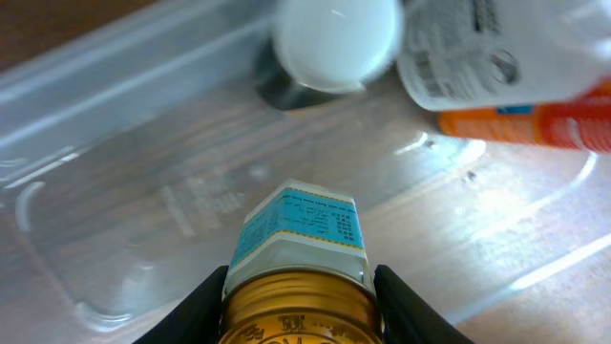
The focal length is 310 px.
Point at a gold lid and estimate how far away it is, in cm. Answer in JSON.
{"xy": [298, 307], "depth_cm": 6.8}
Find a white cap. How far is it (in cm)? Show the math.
Position in the image: (336, 34)
Edge pixels: (274, 46), (398, 46)
Size in pixels = 398 - 274 = 124 px
Real size ≈ 3.2 cm
Depth = focal length · real size / size in pixels = 310 · 3.2 / 124 = 8.0 cm
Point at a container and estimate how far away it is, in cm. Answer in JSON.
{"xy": [497, 53], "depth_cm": 10.9}
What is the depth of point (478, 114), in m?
0.16
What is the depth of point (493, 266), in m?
0.23
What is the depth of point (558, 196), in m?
0.22
